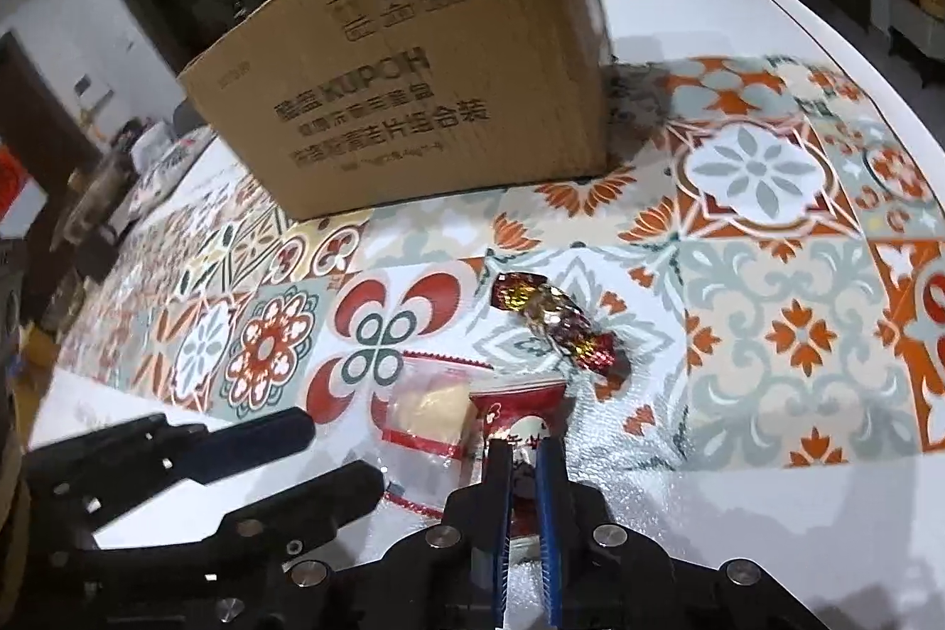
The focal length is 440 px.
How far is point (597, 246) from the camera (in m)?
0.19
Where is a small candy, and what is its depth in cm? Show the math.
Location: (546, 307)
Opposite edges: (545, 339), (572, 300)
Apparent span = sqrt((572 - 545)^2 + (339 - 300)^2) = 47 px
True span: about 1.7 cm
Distance = focal length * true span / apparent span = 440 * 1.7 / 47 = 15.9 cm
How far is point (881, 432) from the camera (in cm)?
11.1
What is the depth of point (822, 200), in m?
0.17
